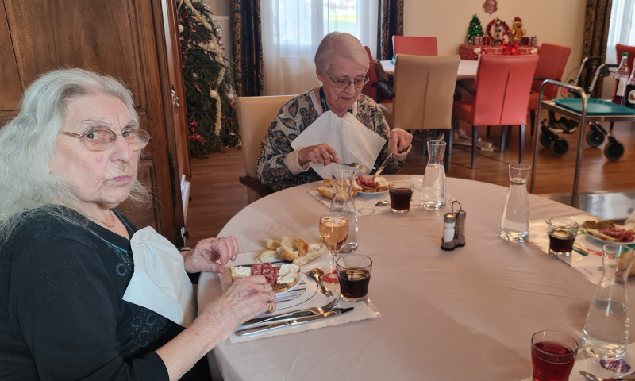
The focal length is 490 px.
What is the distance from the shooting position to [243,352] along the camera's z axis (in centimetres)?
89

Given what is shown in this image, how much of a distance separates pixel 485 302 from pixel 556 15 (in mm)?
7702

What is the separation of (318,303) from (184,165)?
10.9ft

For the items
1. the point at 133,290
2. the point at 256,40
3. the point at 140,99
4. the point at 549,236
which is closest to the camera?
the point at 133,290

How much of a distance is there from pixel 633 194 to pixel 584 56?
4742 millimetres

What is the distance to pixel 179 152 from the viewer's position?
3.72m

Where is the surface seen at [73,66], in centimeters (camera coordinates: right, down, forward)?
(-106, -54, 212)

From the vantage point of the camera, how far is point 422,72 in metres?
4.19

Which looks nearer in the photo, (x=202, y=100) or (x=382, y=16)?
(x=202, y=100)

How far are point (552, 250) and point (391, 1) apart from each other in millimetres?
5987

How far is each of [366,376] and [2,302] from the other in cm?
63

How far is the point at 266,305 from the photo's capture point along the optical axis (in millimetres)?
988

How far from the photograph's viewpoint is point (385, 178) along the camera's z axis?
1923mm

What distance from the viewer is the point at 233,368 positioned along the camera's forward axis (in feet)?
2.77

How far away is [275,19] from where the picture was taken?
20.9 ft

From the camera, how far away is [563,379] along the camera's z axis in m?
0.76

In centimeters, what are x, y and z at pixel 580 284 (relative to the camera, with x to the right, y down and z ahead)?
(59, 21, 109)

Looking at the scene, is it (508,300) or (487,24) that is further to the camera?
(487,24)

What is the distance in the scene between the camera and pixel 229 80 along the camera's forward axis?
18.0 ft

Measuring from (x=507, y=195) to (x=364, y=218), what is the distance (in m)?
0.42

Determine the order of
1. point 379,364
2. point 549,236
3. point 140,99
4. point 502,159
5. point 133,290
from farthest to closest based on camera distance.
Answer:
point 502,159 → point 140,99 → point 549,236 → point 133,290 → point 379,364

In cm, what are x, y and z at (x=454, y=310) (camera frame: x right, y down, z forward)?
(28, 24, 99)
